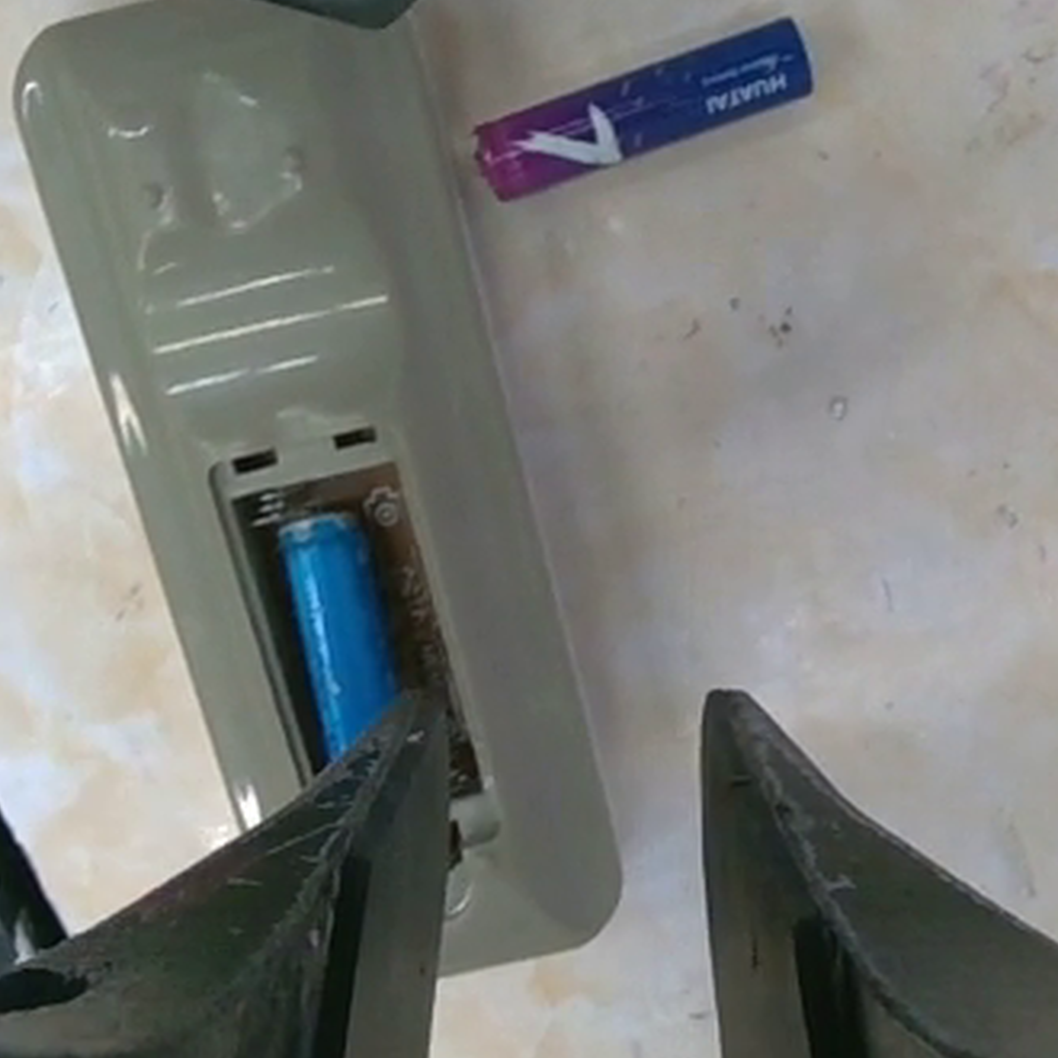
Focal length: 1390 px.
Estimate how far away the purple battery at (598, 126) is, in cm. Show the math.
True size ≈ 4.3 cm
Endpoints: (483, 167), (807, 53)
Size in the image = √((807 - 483)² + (167 - 53)²) = 343 px
Depth = focal length · true size / size in the image = 1390 · 4.3 / 343 = 17.4 cm
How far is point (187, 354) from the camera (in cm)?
16.6
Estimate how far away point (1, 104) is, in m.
0.179
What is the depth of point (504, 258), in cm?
18.6
